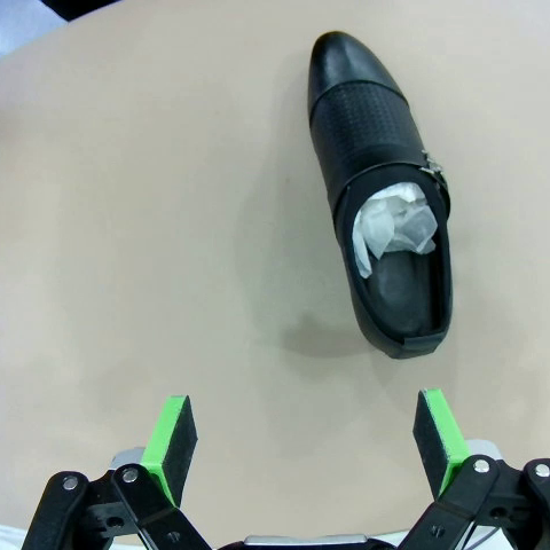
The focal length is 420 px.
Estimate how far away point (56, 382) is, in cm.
36.7
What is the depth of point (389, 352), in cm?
28.0
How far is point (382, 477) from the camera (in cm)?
34.5
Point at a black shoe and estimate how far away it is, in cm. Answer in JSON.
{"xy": [369, 148], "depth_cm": 26.8}
